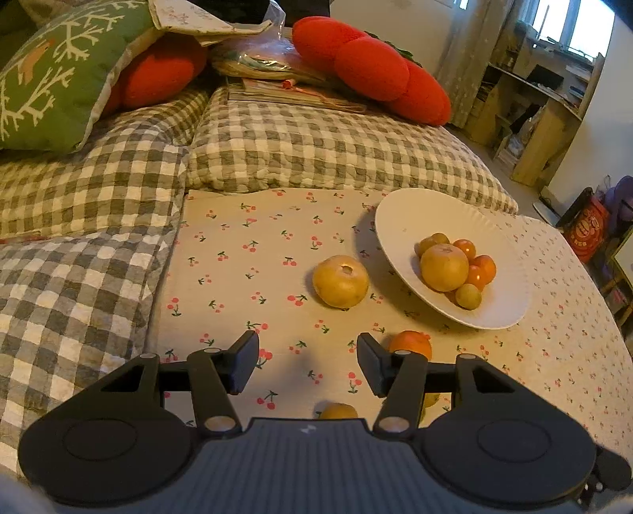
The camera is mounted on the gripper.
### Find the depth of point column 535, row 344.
11.1 inches.

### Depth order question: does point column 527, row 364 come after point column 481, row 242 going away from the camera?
No.

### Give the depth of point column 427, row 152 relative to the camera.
16.6 inches.

